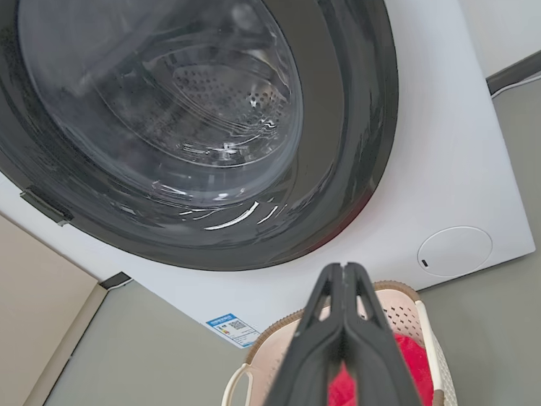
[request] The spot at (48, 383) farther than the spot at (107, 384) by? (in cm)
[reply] 23.8 cm
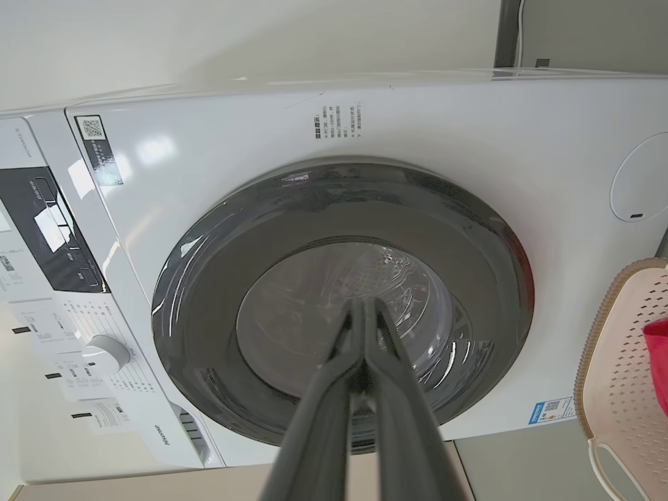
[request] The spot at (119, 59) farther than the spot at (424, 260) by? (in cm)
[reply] 41.5 cm
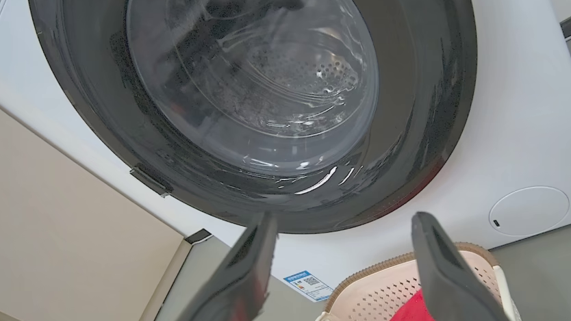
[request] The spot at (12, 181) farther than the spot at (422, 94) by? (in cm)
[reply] 101.3 cm
